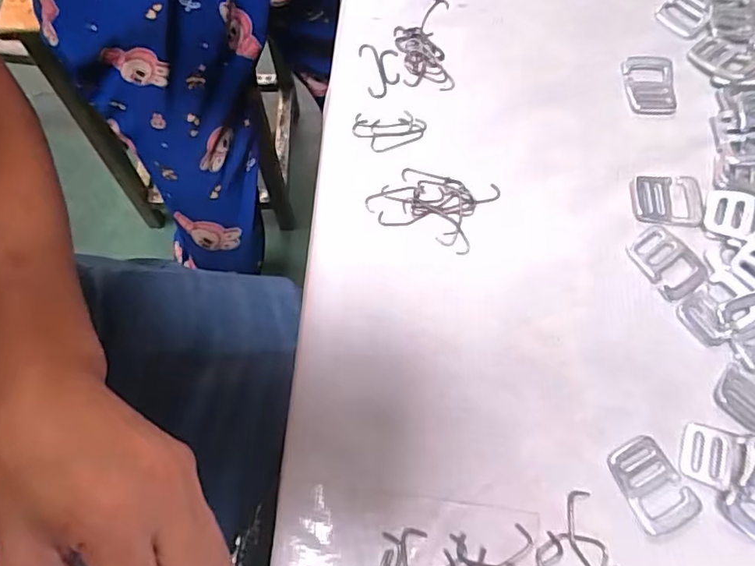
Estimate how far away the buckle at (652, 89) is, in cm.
39.8
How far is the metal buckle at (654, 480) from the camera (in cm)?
30.4
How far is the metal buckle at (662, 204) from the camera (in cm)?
36.3
